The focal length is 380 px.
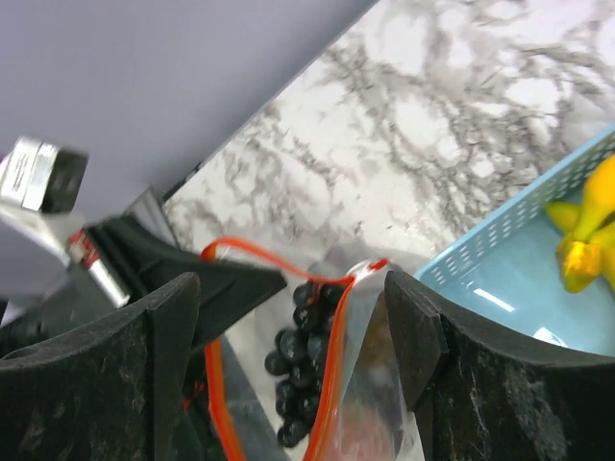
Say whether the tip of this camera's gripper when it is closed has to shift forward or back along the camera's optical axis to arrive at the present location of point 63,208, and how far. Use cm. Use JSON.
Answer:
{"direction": "forward", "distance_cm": 7.7}

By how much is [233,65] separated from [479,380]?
1.810 ft

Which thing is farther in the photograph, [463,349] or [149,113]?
[149,113]

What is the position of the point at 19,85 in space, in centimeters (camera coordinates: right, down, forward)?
(-32.4, -16.4, 41.8)

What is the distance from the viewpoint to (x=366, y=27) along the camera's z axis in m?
0.526

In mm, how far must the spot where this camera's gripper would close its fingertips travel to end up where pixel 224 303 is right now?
115

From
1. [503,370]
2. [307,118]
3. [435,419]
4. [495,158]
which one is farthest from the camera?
[307,118]

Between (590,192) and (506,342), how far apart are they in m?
0.264

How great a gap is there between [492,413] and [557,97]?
1.422ft

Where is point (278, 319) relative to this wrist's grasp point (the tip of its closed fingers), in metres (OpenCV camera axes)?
(-0.030, 0.085, 0.301)

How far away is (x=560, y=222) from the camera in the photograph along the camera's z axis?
0.331 m

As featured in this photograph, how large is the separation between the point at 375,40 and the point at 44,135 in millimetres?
447

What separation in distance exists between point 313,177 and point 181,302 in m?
0.380

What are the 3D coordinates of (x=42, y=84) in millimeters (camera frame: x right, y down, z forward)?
(-305, -170, 428)

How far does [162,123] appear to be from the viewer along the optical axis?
0.545m

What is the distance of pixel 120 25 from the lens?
426 mm

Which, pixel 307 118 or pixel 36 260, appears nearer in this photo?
pixel 307 118

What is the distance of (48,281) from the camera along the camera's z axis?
647 mm

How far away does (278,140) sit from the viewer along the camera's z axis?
1.743ft

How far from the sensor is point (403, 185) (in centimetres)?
43.5

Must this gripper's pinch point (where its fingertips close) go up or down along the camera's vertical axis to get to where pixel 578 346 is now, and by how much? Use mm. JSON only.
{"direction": "down", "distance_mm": 80}

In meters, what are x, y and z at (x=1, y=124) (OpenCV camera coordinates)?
(-0.359, -0.126, 0.436)

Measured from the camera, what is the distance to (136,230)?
24.2 centimetres

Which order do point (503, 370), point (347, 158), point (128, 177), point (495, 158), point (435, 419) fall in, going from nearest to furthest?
1. point (503, 370)
2. point (435, 419)
3. point (495, 158)
4. point (347, 158)
5. point (128, 177)

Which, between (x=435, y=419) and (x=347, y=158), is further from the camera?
(x=347, y=158)

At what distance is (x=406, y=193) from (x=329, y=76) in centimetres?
21.7

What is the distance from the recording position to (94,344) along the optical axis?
0.257ft
